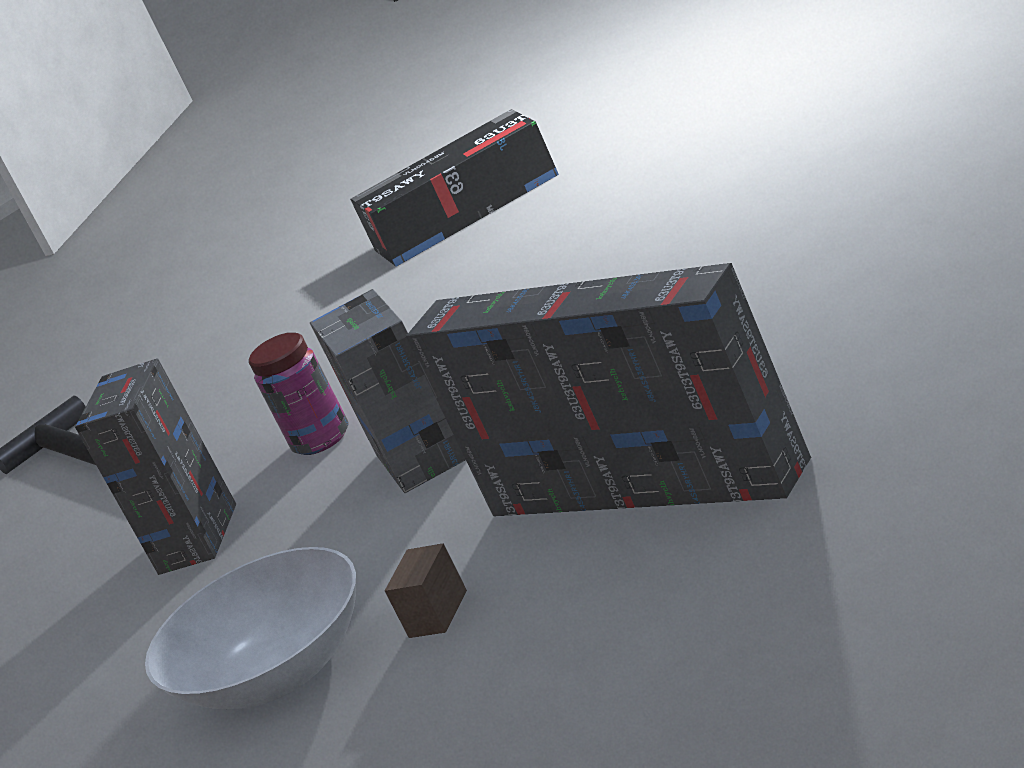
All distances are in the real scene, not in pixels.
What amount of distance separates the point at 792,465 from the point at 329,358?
0.48 m

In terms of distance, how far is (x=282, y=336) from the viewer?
233.0cm

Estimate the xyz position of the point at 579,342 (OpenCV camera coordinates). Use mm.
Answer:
(53, -33, 1932)

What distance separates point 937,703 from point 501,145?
1.17 metres

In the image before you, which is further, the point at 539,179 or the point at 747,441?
the point at 539,179

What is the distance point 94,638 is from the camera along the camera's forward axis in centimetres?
219.5

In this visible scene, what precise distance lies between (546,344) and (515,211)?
724 millimetres

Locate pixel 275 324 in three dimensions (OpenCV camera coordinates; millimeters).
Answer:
(-256, -64, 2654)

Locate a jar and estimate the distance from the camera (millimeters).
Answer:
(298, 394), 2303 millimeters

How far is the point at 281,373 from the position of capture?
2297 mm

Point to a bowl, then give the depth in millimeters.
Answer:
[256,630], 2065 millimeters

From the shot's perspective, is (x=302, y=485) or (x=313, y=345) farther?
(x=313, y=345)

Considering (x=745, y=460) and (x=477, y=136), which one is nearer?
(x=745, y=460)

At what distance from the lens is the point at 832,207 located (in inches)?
92.46

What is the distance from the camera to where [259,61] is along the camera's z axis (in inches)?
138.52

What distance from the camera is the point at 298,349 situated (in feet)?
7.54

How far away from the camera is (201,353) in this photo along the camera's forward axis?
2667mm

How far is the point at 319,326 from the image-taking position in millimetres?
2201

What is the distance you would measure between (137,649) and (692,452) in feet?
1.78
